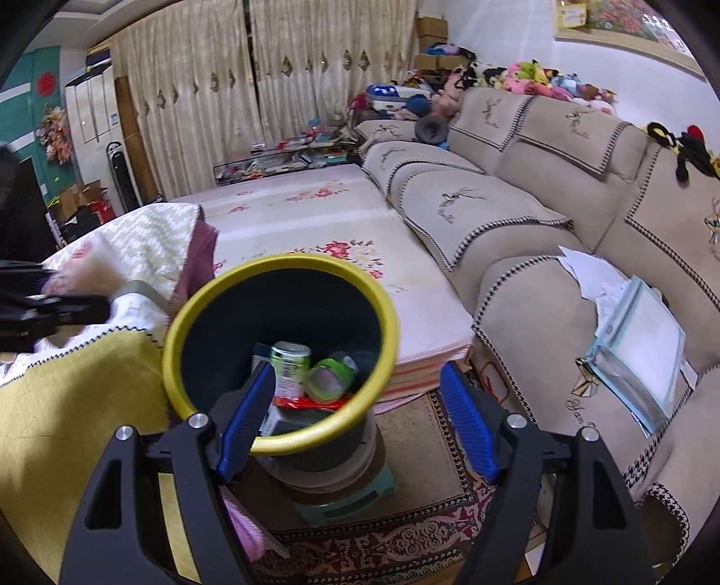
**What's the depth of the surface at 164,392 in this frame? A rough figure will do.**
about 19 cm

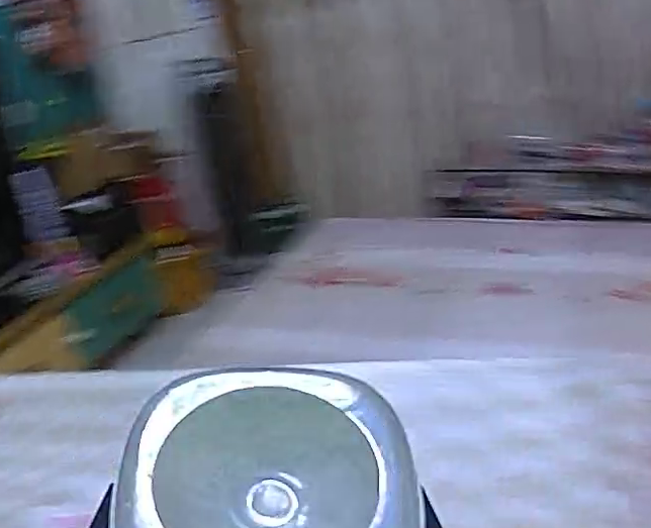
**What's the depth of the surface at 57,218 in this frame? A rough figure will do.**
about 203 cm

